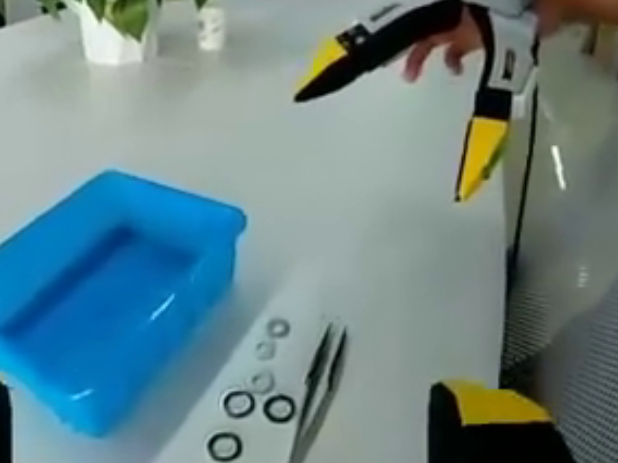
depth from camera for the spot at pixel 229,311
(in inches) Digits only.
11.6
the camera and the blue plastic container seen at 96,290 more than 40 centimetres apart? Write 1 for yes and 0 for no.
0
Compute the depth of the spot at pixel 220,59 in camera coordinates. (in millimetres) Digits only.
718
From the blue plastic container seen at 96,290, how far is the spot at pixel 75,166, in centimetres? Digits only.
18.8
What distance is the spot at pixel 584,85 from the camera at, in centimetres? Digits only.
339.5
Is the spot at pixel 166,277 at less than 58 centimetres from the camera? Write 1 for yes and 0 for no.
1
